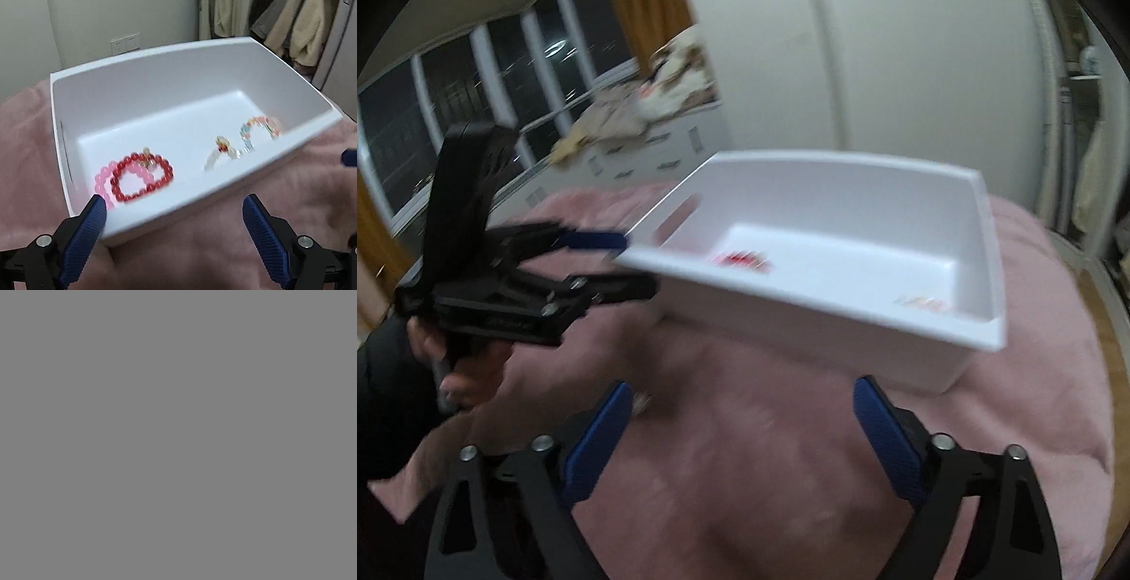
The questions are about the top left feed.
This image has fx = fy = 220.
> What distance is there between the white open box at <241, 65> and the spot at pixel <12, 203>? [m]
I'd say 0.371 meters.
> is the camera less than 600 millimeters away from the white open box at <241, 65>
Yes.
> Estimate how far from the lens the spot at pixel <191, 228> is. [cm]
Its depth is about 20.3 centimeters.
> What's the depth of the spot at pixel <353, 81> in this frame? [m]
I'd estimate 1.005 meters.
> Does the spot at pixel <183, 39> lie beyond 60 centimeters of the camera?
Yes.
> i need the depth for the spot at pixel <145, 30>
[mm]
About 1069 millimeters.
